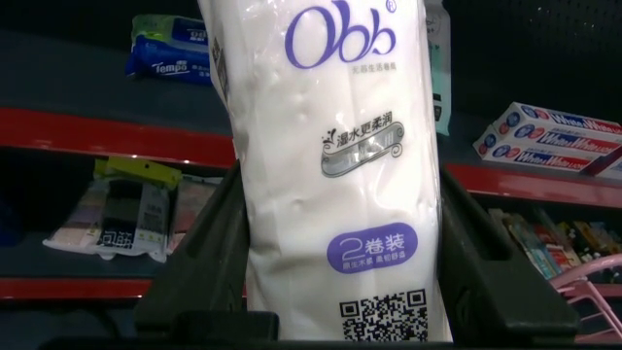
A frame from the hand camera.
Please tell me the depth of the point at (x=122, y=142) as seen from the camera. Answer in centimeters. About 34.5 centimeters.
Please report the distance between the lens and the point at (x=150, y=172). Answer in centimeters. About 72.9 centimeters.
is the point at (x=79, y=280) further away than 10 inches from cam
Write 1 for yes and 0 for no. 1
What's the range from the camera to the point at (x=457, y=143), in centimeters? About 49.7 centimeters.
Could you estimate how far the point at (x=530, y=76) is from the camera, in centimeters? About 65.0 centimeters.
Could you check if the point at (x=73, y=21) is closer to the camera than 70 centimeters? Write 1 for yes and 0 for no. 1
